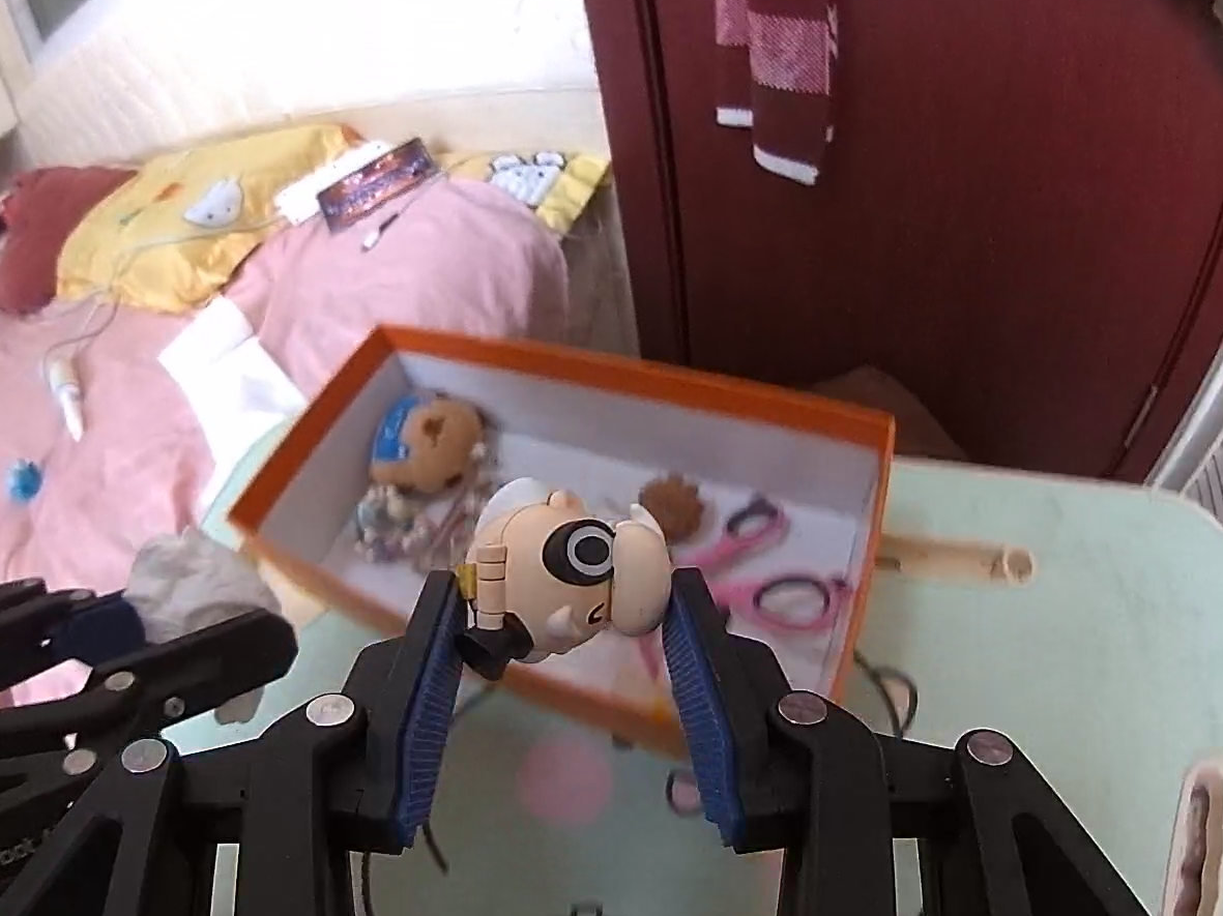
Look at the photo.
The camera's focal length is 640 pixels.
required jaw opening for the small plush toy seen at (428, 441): 5 centimeters.
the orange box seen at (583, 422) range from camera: 29 centimeters.
